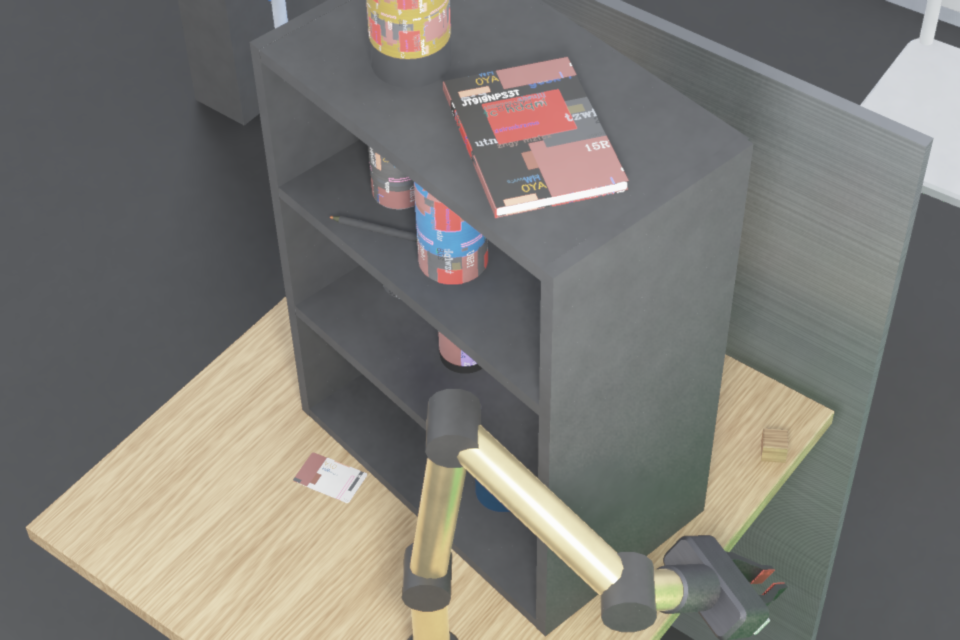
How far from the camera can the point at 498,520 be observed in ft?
7.444

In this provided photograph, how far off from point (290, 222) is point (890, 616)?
5.315ft

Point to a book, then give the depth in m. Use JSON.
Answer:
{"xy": [534, 137], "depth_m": 1.812}

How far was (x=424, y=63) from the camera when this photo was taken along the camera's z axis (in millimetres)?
1867

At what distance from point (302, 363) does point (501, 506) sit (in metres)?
0.327

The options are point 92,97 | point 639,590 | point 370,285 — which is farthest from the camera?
point 92,97

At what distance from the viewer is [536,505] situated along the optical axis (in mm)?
1767

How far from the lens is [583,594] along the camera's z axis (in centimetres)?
217.8

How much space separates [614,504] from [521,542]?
20.0 centimetres

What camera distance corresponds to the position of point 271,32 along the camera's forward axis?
1.954m

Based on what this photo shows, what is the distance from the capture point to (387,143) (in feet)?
5.997

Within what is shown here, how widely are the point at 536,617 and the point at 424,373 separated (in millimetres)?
332

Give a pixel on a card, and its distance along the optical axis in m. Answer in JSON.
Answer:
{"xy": [330, 477], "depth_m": 2.341}

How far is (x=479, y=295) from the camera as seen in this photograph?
6.449 ft

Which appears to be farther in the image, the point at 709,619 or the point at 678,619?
the point at 678,619

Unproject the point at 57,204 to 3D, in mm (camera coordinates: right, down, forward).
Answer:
(-969, -265, 4011)

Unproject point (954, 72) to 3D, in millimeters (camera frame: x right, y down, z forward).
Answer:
(968, -505, 3567)

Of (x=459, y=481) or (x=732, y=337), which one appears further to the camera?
(x=732, y=337)

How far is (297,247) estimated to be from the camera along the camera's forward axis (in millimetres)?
2180
